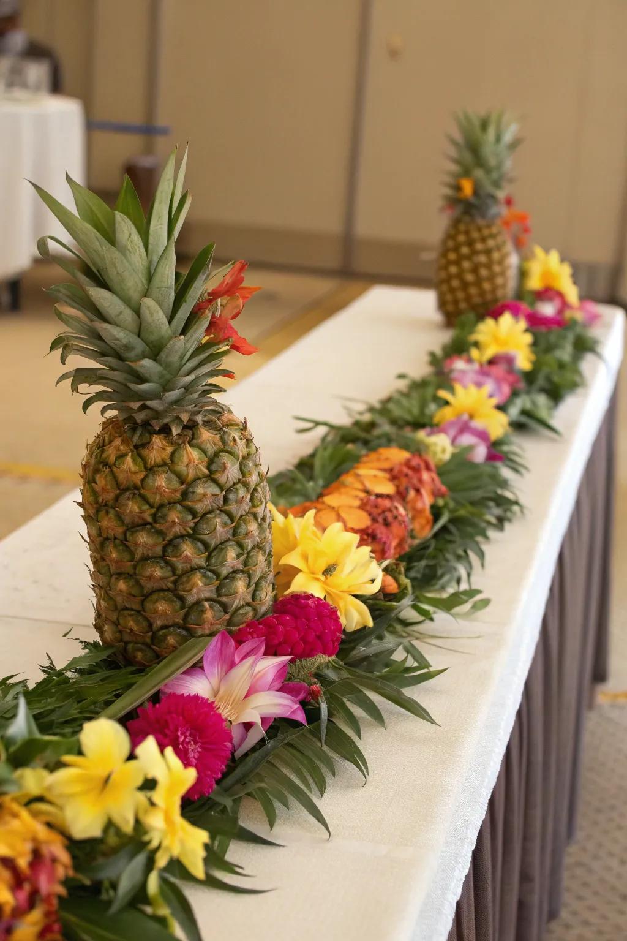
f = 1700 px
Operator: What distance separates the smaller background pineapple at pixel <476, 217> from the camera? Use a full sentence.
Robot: Seen from the camera, the smaller background pineapple at pixel <476, 217> lies at a depth of 242 cm.
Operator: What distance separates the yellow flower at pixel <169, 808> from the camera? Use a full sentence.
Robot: Seen from the camera, the yellow flower at pixel <169, 808> lies at a depth of 92 cm.
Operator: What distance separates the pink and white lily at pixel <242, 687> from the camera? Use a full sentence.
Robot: Seen from the camera, the pink and white lily at pixel <242, 687> lies at a depth of 107 cm.
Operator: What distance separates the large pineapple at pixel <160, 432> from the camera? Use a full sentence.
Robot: Seen from the camera, the large pineapple at pixel <160, 432> lies at a depth of 111 cm.
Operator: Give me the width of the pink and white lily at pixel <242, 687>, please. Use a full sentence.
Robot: A gripper closing on the pink and white lily at pixel <242, 687> needs an opening of about 8 cm.
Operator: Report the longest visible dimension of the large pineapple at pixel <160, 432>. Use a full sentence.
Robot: Tip to tip, the large pineapple at pixel <160, 432> measures about 30 cm.
